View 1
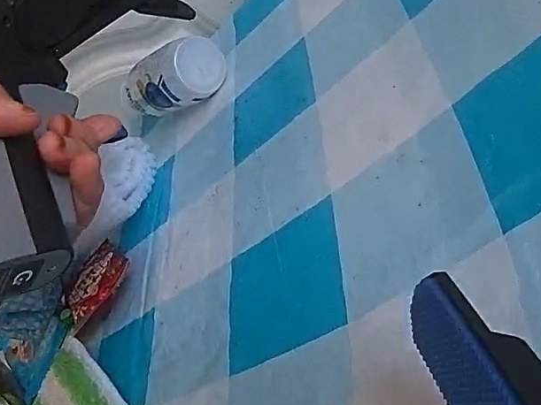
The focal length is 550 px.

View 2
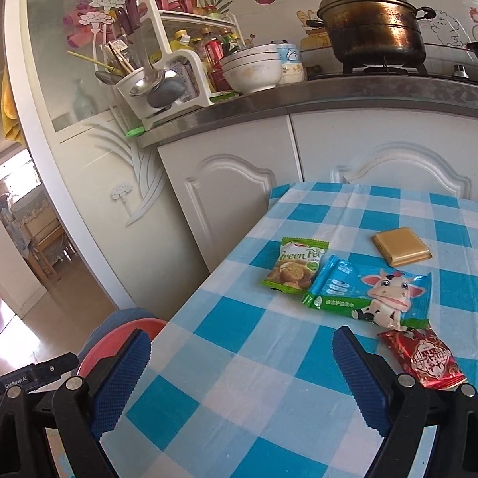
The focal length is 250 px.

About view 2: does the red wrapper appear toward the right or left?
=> right
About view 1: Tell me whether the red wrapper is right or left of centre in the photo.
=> left
